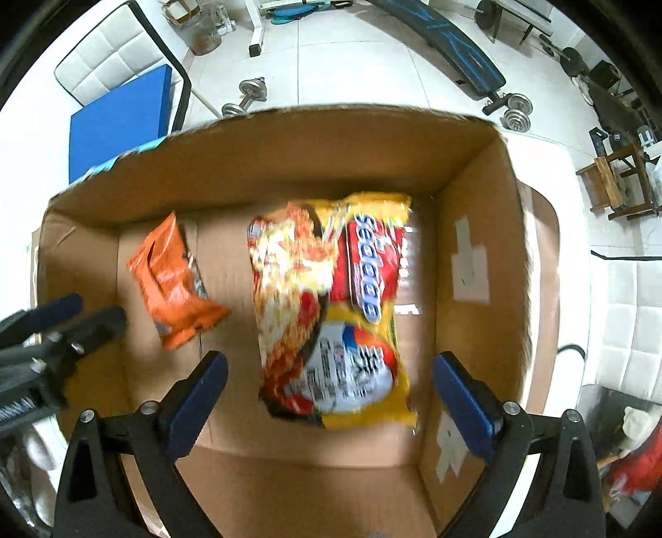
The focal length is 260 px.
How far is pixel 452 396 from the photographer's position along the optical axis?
0.265 feet

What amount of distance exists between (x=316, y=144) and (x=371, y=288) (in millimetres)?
80

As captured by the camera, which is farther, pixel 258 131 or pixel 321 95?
pixel 321 95

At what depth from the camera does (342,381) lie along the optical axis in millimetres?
141

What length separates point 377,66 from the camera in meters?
0.83

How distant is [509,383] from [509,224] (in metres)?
0.07

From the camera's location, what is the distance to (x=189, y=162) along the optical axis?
112 millimetres

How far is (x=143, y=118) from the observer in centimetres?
41.1

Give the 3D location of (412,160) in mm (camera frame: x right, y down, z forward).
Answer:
(45, -65, 122)

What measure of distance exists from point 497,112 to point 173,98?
49.18 inches

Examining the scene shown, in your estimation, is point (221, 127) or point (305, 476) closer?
point (221, 127)

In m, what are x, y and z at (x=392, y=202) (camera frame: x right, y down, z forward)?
(0.037, -0.046, 0.142)

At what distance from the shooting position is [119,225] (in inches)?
7.09

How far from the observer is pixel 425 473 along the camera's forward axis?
0.489ft

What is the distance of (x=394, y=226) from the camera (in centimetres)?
14.1

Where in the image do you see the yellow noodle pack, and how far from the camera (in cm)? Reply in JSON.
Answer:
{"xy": [331, 306], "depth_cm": 13.8}

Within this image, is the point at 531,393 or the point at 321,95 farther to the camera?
the point at 321,95

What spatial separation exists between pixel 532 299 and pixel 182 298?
0.20 m
